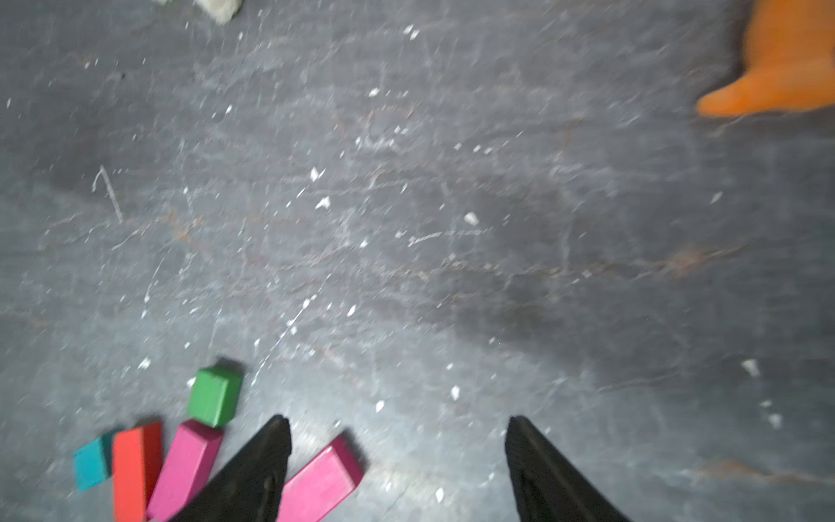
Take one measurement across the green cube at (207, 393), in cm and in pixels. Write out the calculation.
Physical size ~ 3.3 cm
Edges: (191, 389), (237, 401)
Apparent size = sqrt((237 - 191)**2 + (401 - 389)**2) = 48 px
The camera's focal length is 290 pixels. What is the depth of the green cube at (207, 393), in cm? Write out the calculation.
Distance = focal length * physical size / apparent size = 290 * 3.3 / 48 = 19.9 cm
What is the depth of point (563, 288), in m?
0.176
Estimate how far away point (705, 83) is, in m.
0.174
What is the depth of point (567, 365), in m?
0.170
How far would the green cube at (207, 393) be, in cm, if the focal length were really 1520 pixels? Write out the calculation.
Distance = focal length * physical size / apparent size = 1520 * 3.3 / 48 = 104.5 cm
